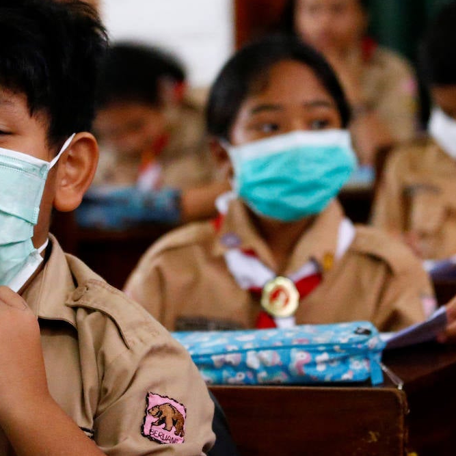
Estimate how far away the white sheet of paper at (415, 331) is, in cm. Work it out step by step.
Opposite edges: (384, 348), (447, 318)
True span ≈ 10.5 cm
Span in the image = √((447 − 384)² + (348 − 318)²) = 70 px
Focal length ≈ 1070 px
Distance from the camera = focal length × true span / span in the image = 1070 × 10.5 / 70 = 160.5 cm
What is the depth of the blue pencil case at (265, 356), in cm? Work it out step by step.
Opposite edges: (174, 338), (384, 341)
True span ≈ 27.5 cm
Span in the image = √((384 − 174)² + (341 − 338)²) = 210 px
Distance from the camera = focal length × true span / span in the image = 1070 × 27.5 / 210 = 140.1 cm
